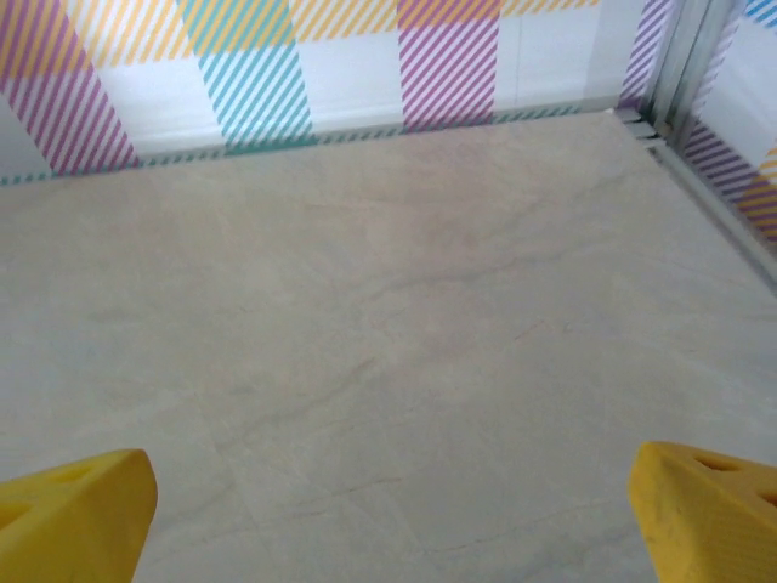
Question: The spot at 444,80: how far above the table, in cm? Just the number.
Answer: 3.2

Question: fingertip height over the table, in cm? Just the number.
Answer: 13.3

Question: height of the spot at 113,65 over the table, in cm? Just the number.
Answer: 8.0

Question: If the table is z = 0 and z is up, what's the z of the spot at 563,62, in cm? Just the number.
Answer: 3.5

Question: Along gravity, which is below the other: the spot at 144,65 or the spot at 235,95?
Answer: spot at 235,95

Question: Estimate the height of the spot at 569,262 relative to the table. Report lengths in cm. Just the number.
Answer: 0.0

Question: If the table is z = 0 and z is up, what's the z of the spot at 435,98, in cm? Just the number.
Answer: 1.5

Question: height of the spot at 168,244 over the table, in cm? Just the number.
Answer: 0.0

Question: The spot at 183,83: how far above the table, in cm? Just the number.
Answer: 5.8

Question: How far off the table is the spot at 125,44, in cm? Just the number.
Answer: 9.5

